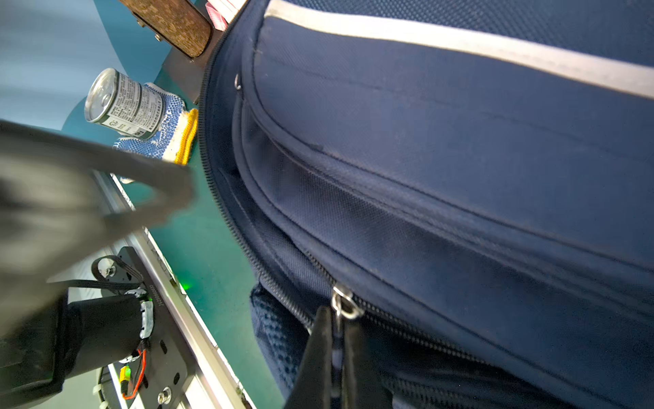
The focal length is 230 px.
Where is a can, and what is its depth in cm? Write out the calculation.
Position in the image: (123, 105)
Edges: (115, 129), (135, 81)
Apparent span = √((135 - 115)² + (129 - 81)²) = 52 px
Real span ≈ 6.9 cm
Distance from the camera = focal length · real span / apparent span = 230 · 6.9 / 52 = 30.5 cm
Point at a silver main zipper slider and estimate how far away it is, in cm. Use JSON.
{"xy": [346, 308], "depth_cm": 9.7}
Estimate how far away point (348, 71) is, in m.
0.096
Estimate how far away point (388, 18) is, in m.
0.093
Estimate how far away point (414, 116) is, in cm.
8.2
